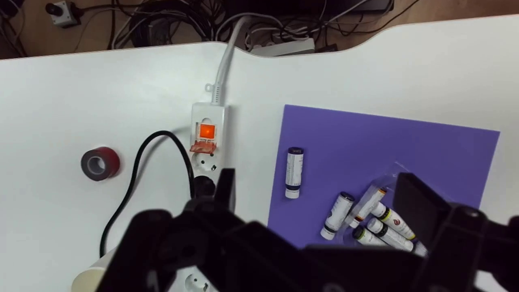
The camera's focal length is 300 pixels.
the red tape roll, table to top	2.3 centimetres
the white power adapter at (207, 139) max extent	11.0 centimetres
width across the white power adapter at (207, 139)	5.0 centimetres
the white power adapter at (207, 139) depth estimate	44.1 centimetres
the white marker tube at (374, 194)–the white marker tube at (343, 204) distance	4.8 centimetres
